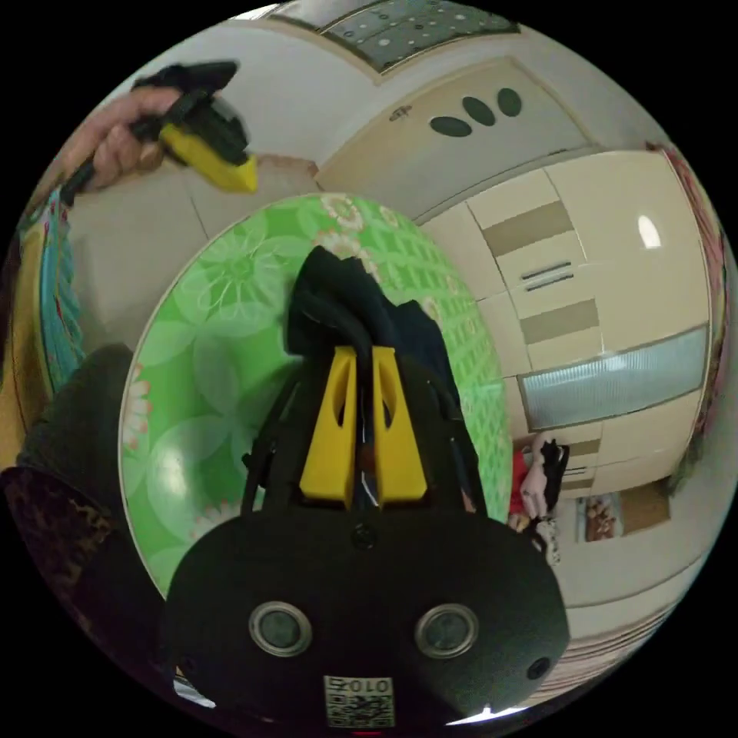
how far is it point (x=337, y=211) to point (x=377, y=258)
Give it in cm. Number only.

11

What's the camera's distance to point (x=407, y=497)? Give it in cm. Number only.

6

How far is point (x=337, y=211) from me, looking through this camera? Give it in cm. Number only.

29

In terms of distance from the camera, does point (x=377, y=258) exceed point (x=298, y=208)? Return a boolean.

True

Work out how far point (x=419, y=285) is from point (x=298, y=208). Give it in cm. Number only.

29

